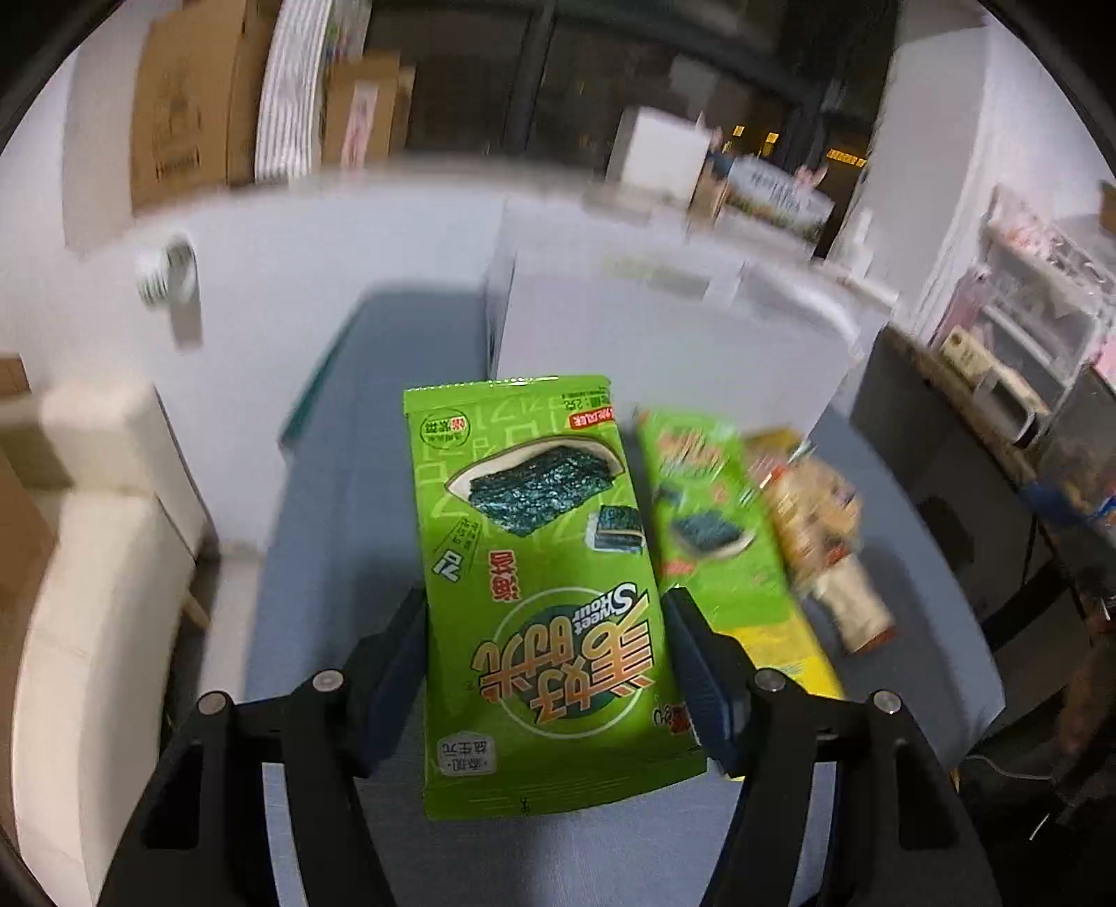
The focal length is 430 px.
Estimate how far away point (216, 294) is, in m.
0.39
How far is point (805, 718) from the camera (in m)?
0.06
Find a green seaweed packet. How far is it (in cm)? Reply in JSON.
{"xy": [552, 694], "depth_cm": 9.9}
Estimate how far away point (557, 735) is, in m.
0.09
